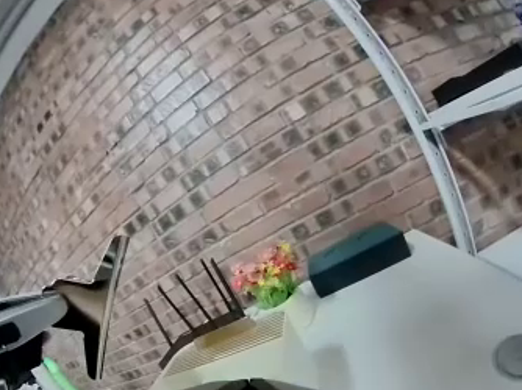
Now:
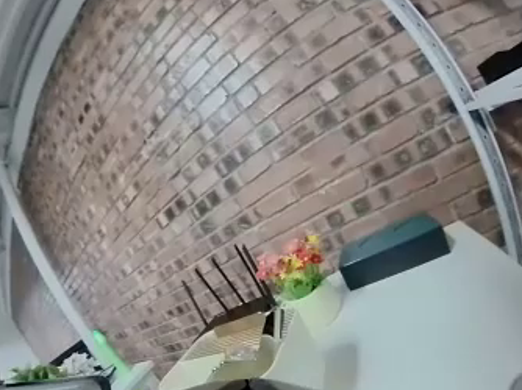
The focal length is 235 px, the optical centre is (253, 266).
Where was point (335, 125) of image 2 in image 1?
[300, 143]
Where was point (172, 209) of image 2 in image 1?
[133, 224]
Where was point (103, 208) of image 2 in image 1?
[57, 223]
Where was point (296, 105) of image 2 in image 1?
[264, 123]
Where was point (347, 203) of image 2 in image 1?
[312, 216]
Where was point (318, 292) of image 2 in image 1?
[293, 299]
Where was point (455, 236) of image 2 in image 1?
[413, 242]
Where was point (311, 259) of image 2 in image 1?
[287, 266]
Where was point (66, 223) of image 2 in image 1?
[14, 240]
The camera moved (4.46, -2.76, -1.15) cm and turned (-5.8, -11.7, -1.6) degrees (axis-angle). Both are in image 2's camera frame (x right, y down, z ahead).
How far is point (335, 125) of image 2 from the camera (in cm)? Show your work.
In image 1: (300, 143)
Lens distortion: too large to triangulate
Depth by eye: about 52.4 cm
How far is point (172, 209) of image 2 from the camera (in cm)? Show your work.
In image 1: (133, 224)
Lens distortion: too large to triangulate
Depth by eye: about 83.2 cm
